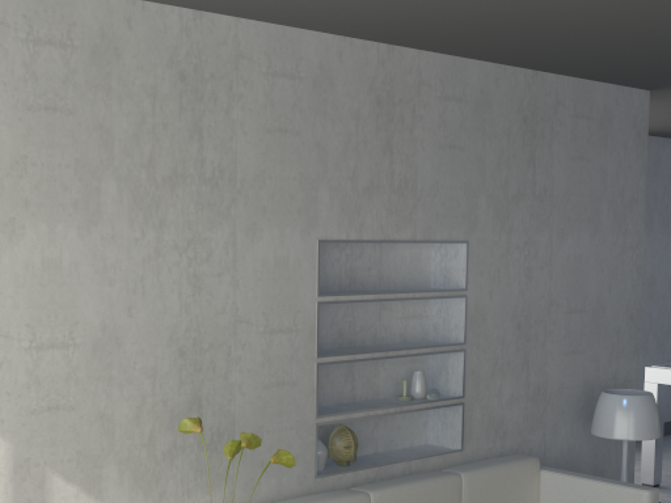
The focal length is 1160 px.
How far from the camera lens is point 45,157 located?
3913mm

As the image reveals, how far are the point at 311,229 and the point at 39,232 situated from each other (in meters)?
1.20

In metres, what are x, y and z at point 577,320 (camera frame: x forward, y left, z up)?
(5.99, -1.26, -0.36)

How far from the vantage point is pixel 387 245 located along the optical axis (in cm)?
532

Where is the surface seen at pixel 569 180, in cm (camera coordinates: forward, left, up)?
(590, -119, 36)

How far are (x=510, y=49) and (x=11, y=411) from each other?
2.58 m

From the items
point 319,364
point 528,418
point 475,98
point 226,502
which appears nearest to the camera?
point 226,502

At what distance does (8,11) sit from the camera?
3.82 meters

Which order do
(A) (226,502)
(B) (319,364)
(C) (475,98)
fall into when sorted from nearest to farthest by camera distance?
1. (A) (226,502)
2. (B) (319,364)
3. (C) (475,98)

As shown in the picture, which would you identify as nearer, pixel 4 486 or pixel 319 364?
pixel 4 486

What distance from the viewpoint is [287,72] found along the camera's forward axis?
4.61 m

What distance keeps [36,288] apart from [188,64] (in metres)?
1.00

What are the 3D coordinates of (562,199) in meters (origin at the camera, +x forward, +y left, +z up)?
(5.87, -1.15, 0.26)

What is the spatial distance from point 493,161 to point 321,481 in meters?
1.74

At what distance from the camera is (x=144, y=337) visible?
4188mm

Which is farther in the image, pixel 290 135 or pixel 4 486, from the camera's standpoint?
pixel 290 135

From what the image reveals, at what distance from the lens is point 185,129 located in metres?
4.29

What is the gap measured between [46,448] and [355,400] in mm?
1666

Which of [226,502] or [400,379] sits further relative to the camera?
[400,379]

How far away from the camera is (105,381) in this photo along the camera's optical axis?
4.08 metres

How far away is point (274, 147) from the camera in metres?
4.57

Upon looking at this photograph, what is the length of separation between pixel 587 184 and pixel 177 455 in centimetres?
278

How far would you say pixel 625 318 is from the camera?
20.7ft
